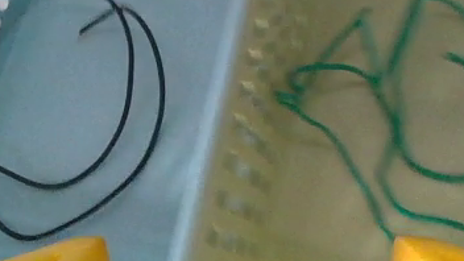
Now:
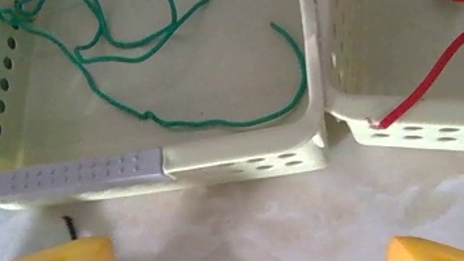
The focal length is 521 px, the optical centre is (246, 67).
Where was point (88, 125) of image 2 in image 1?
out of view
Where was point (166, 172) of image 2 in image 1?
out of view
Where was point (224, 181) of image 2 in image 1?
out of view
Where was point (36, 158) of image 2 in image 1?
out of view
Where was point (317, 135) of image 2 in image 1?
out of view
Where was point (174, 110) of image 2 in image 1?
out of view
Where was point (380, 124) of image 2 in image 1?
out of view
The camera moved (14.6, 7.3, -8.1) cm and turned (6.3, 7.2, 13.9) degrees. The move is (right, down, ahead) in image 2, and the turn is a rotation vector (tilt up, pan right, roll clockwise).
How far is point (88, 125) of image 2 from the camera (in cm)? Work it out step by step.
Match in image 1: out of view, so can't triangulate
Estimated depth ≈ 31.4 cm
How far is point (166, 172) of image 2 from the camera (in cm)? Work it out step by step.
Match in image 1: out of view, so can't triangulate
Estimated depth ≈ 19.9 cm
